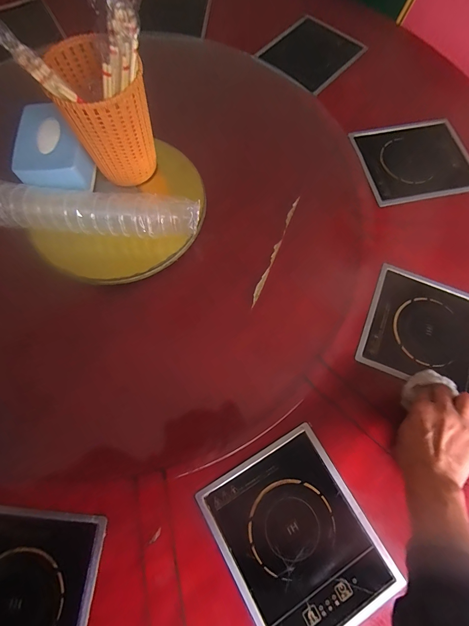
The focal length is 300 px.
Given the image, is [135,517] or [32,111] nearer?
[135,517]

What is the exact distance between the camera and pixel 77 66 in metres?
0.449

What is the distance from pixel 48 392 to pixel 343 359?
0.517m

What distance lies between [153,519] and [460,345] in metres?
0.564

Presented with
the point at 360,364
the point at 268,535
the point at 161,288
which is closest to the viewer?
the point at 268,535

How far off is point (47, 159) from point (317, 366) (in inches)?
23.53

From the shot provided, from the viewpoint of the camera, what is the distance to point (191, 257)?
55.3cm

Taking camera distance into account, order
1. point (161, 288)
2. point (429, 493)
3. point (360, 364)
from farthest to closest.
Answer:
1. point (161, 288)
2. point (360, 364)
3. point (429, 493)

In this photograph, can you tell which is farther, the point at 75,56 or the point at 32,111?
the point at 32,111

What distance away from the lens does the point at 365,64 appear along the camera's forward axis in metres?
0.704

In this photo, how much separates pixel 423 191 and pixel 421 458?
0.525 m

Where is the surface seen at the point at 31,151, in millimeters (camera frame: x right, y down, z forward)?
(-371, -296, 546)

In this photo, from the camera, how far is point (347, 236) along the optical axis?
57.5cm

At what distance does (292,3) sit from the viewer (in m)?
0.948

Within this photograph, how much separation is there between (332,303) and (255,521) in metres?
0.358

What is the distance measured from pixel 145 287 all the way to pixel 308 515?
1.472 ft

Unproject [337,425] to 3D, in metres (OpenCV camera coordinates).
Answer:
(0.161, 0.176, 0.466)

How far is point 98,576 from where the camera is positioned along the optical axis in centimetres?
40.2

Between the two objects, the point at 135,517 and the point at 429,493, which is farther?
the point at 135,517

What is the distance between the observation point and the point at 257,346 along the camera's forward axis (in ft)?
1.668

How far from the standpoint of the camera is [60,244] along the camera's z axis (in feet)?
1.886

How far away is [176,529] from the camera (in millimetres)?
418

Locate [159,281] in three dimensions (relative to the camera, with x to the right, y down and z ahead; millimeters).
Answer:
(-139, -59, 551)
